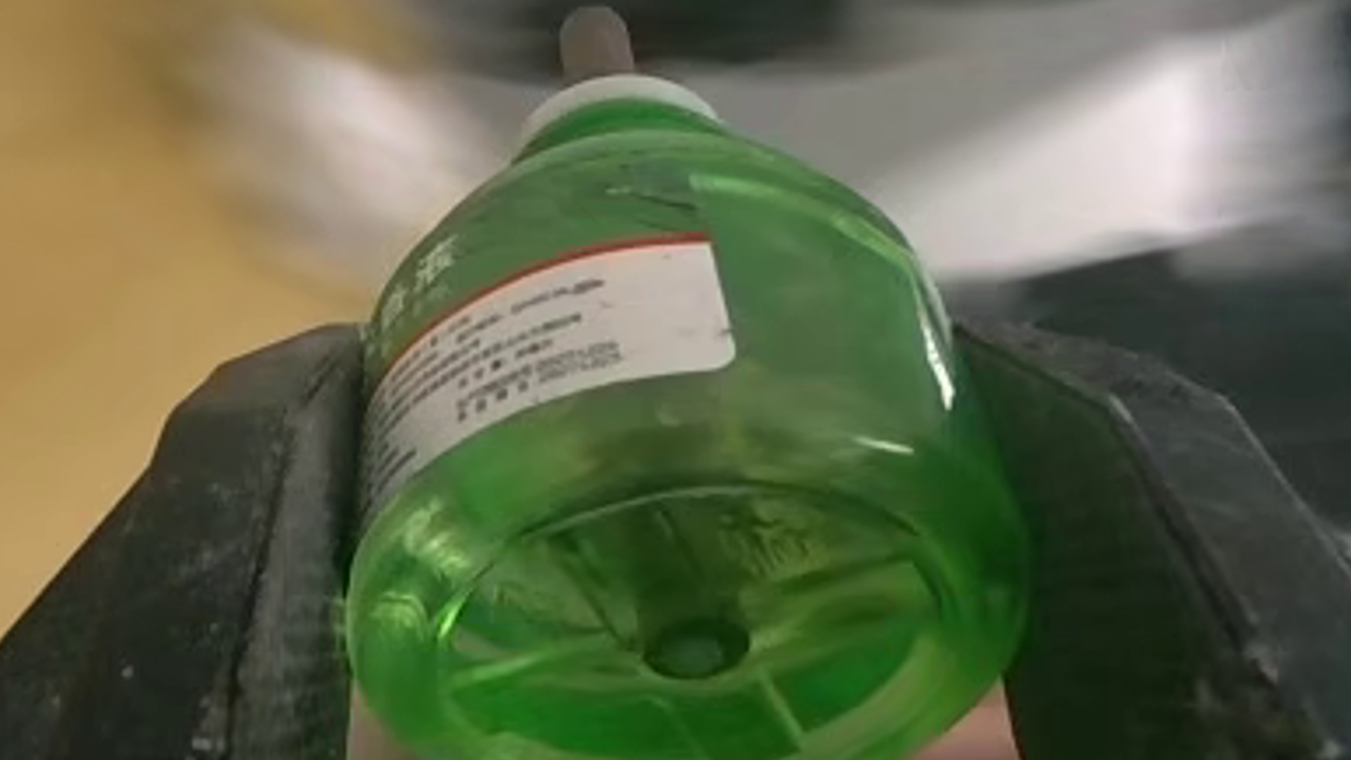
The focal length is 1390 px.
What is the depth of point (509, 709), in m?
0.087
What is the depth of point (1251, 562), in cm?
6.4
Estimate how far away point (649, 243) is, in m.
0.083
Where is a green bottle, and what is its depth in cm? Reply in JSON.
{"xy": [663, 488], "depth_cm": 7.5}
